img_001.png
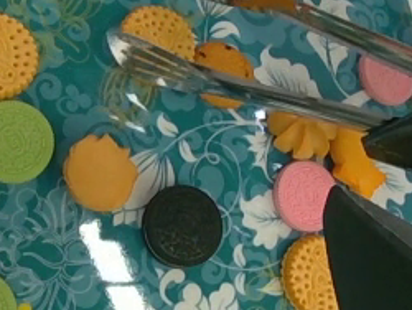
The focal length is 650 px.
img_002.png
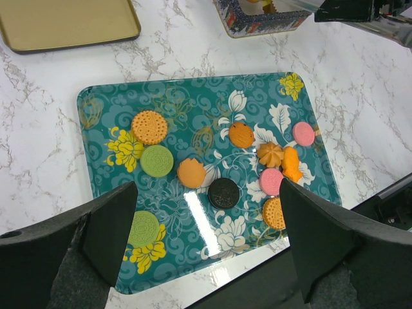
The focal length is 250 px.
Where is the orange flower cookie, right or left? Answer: right
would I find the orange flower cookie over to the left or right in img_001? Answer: left
